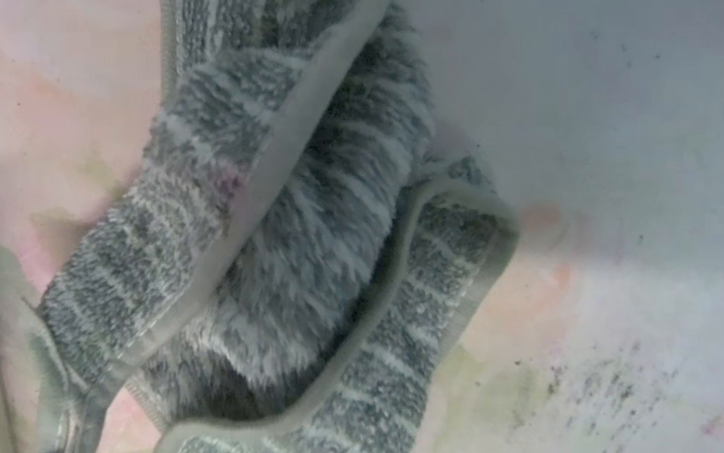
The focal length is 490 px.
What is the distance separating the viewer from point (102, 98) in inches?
5.16

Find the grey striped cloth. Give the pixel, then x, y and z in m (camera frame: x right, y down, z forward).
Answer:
[282, 231], at (-0.018, 0.001, 0.109)

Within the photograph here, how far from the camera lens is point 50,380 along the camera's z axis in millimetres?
128

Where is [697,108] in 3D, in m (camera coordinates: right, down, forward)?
(0.091, -0.031, 0.163)

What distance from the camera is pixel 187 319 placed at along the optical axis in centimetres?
11.4

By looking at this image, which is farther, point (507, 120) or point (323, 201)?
point (507, 120)

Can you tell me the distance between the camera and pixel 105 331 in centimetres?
11.6

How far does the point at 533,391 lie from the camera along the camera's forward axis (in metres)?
0.174

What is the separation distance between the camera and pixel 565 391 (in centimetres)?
17.5

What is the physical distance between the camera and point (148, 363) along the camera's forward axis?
0.413 ft

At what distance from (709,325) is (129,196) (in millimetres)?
177

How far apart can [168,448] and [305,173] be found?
0.086 metres

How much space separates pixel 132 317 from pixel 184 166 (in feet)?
0.136

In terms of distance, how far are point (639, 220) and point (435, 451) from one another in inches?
3.58

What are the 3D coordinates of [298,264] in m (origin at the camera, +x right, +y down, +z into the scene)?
(-0.015, 0.008, 0.111)

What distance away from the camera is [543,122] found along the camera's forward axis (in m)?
0.156

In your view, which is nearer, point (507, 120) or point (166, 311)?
point (166, 311)

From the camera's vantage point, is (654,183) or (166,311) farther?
(654,183)
